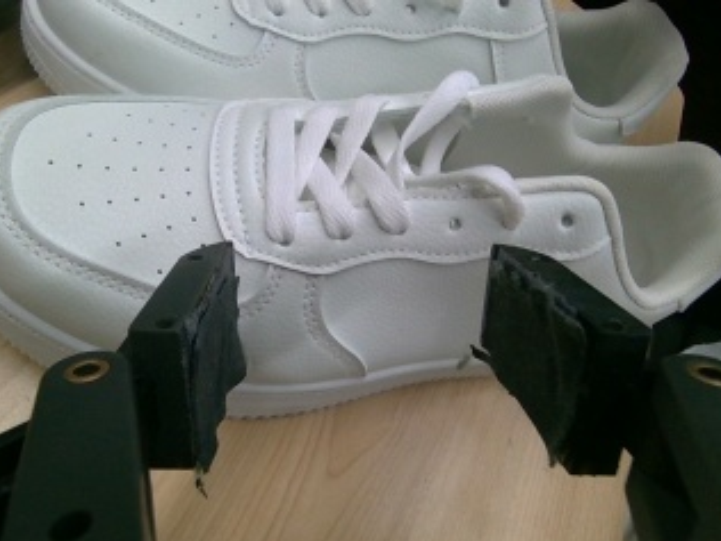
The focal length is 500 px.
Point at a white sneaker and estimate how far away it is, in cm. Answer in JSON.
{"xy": [217, 49], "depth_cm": 18.5}
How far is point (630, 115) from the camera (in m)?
0.213
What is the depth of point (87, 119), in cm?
14.8
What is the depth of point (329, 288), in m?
0.146
